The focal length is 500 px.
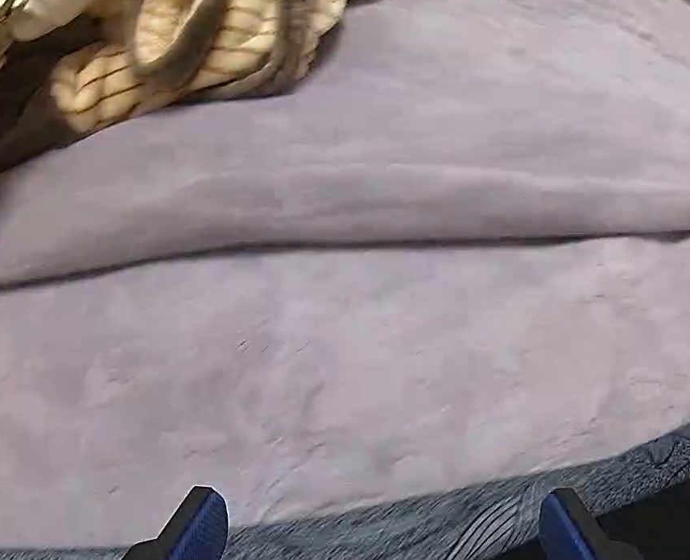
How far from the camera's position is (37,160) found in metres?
0.305

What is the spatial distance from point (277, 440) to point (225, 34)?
1.006 feet

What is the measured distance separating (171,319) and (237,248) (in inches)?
2.24

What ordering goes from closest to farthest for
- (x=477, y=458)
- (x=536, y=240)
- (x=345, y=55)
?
(x=477, y=458), (x=536, y=240), (x=345, y=55)

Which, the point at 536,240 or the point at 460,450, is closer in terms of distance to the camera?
the point at 460,450

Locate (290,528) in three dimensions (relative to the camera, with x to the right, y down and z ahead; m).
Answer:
(-0.025, 0.106, 0.195)

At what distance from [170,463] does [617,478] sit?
21.8 cm

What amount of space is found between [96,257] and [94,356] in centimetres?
7.0

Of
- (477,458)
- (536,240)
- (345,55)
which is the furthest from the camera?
(345,55)

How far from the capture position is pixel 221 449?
8.42 inches

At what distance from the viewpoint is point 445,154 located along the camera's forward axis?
1.026 ft

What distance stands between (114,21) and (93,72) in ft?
0.168

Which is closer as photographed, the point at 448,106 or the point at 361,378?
the point at 361,378

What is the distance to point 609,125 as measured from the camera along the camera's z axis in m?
0.383

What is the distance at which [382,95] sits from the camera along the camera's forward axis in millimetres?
376

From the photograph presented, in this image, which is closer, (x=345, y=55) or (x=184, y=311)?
(x=184, y=311)

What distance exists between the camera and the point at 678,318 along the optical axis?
0.278 m

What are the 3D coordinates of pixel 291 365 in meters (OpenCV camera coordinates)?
(-0.026, 0.041, 0.235)

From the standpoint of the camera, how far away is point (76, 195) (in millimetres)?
278

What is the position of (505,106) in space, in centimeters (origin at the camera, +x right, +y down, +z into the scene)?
(12.7, -14.6, 37.9)

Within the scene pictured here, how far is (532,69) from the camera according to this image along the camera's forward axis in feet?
1.476

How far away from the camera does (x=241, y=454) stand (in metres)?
0.214

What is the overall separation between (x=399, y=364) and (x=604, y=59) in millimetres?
488
